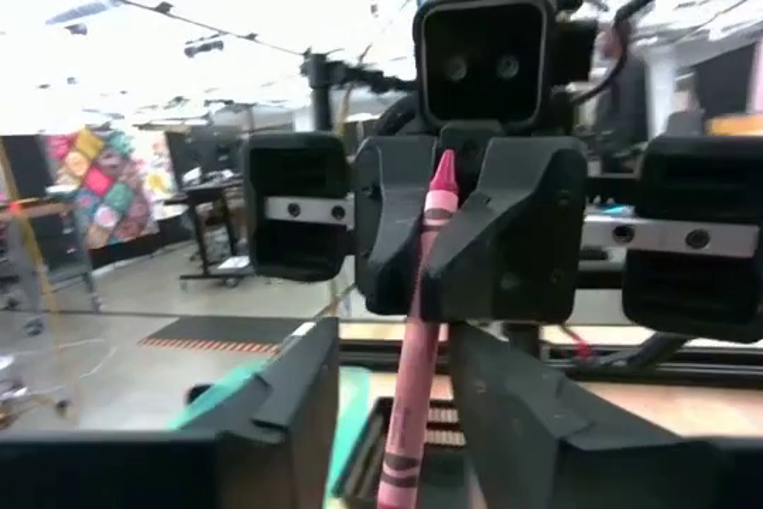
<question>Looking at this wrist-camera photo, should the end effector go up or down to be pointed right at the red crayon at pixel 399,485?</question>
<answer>down</answer>
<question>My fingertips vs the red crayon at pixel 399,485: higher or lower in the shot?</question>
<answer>higher</answer>
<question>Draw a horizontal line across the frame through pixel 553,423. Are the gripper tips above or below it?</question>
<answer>above</answer>
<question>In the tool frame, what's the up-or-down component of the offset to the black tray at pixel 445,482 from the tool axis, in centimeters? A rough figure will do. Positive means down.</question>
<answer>30</answer>
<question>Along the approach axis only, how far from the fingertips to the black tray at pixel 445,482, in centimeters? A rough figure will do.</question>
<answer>24</answer>
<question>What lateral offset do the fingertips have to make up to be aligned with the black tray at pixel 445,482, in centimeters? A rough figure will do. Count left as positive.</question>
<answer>-8</answer>
